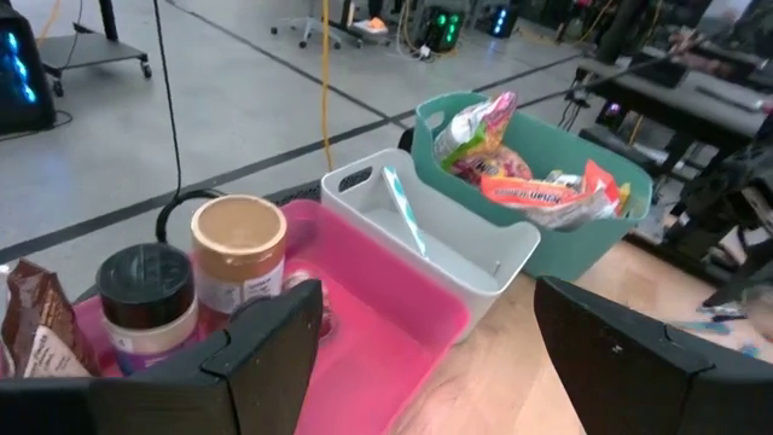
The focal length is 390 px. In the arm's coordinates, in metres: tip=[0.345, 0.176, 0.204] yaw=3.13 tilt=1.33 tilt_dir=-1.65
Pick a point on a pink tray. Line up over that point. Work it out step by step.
Pink tray: pixel (401, 318)
Spot straight below the gripper: below the picture
Error right in the picture ≈ 0.046 m
Error up in the picture ≈ 0.160 m
Picture right, in the arm's axes = (cos(yaw), sin(yaw)) = (cos(3.13), sin(3.13)) = (-1.000, 0.012)
Picture up, in the arm's axes = (-sin(yaw), cos(yaw)) = (-0.012, -1.000)
Move = error right × picture right + error up × picture up = 0.046 × (-1.000, 0.012) + 0.160 × (-0.012, -1.000) = (-0.048, -0.159) m
Goal = tip + move = (0.345, 0.176) + (-0.048, -0.159) = (0.297, 0.017) m
Distance to move = √((-0.048)² + (-0.159)²) = 0.166 m
Lined up before moving (within 0.02 m)? 0.166 ≥ 0.02, so no
